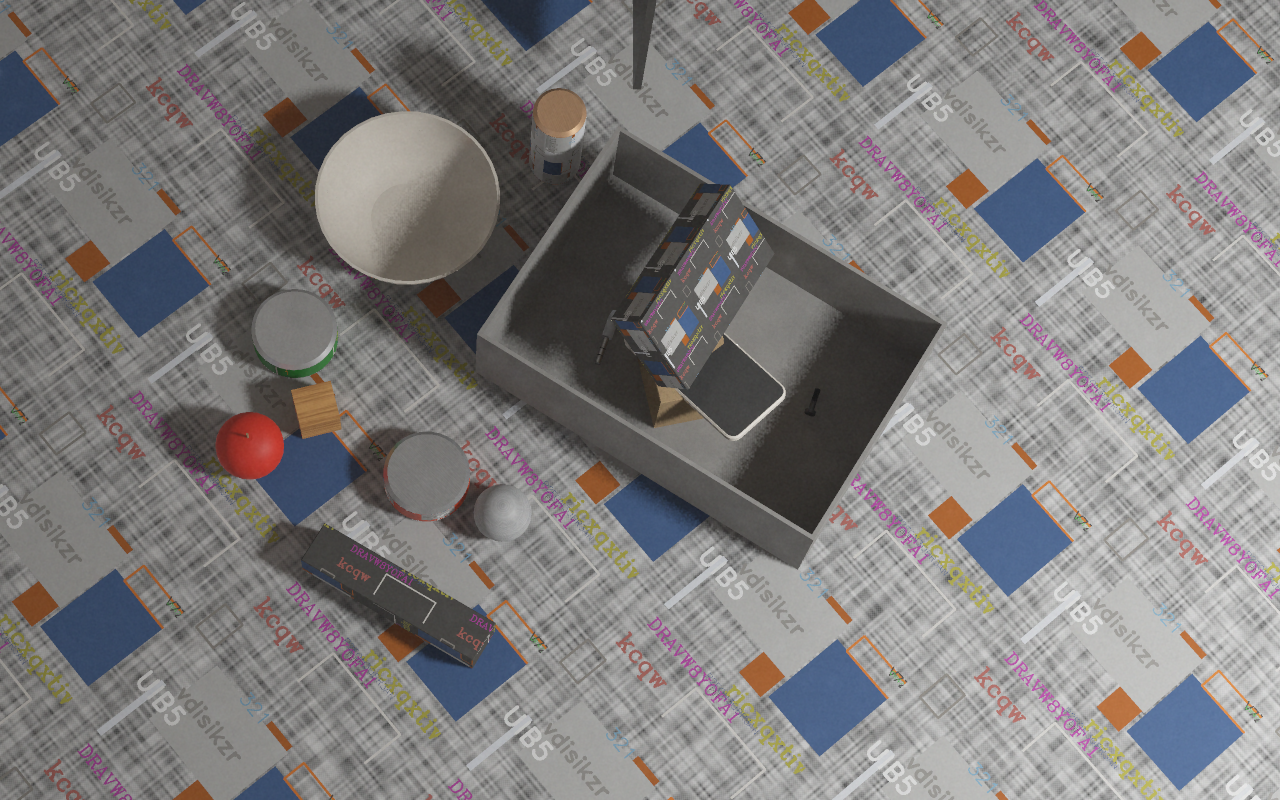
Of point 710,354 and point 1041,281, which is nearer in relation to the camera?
point 710,354

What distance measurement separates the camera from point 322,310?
2753 millimetres

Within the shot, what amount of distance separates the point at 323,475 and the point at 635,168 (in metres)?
0.442

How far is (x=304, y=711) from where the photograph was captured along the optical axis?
8.761ft

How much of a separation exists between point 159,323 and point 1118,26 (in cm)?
105.7

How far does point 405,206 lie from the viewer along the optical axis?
9.267 feet

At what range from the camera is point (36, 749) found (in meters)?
2.642

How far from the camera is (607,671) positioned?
2.702 metres

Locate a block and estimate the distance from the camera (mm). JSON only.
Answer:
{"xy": [316, 409], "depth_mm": 2718}

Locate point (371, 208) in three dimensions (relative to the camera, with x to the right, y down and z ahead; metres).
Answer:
(-0.274, -0.196, 2.821)

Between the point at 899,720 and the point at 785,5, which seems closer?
the point at 899,720

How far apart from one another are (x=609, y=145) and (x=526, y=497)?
1.174 feet

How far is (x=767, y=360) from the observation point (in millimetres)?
2805

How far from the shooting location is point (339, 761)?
2659 mm

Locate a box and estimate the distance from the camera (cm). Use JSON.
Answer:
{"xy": [693, 286], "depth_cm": 264.6}

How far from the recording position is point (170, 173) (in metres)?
2.822

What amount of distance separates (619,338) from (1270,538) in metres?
0.688

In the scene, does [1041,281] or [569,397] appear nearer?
[569,397]

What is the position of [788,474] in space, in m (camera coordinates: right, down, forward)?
(0.149, 0.075, 2.771)
